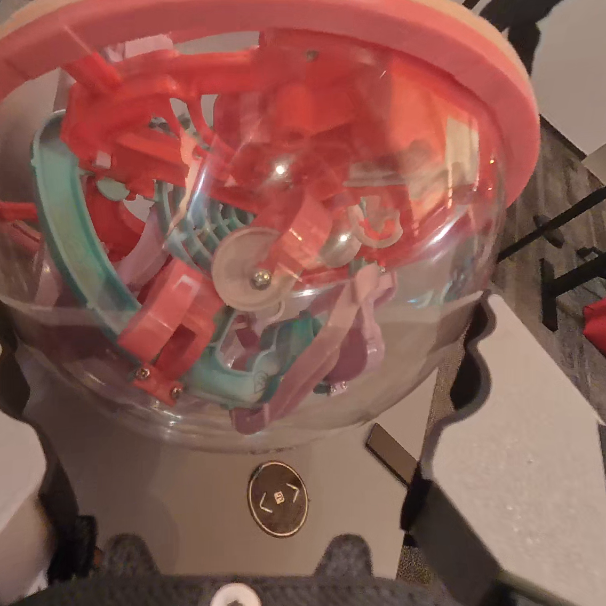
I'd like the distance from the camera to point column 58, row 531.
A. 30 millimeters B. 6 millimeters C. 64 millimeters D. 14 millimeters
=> C
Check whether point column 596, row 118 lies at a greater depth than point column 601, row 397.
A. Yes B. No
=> A
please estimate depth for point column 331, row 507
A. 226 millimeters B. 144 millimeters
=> A
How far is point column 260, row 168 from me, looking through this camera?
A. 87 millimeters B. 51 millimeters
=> A
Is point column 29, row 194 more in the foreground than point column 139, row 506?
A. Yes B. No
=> A
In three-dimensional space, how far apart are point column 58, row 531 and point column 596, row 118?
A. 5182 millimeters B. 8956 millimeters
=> A
